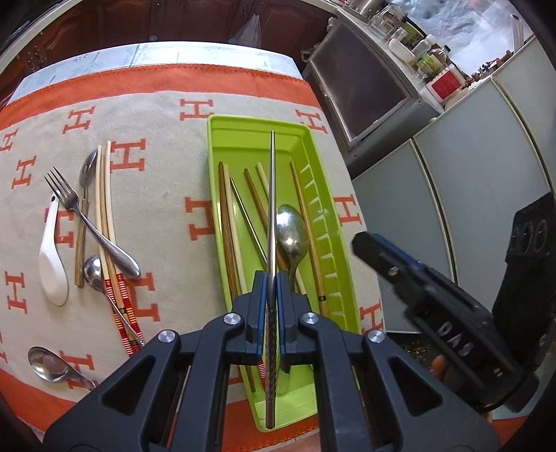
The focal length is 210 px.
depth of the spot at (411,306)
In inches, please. 3.2
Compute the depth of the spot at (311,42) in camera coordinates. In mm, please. 771
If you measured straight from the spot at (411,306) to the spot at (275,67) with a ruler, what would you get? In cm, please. 43.5
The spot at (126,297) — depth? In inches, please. 5.9
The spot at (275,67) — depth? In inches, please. 13.6
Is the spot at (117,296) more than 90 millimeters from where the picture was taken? Yes.
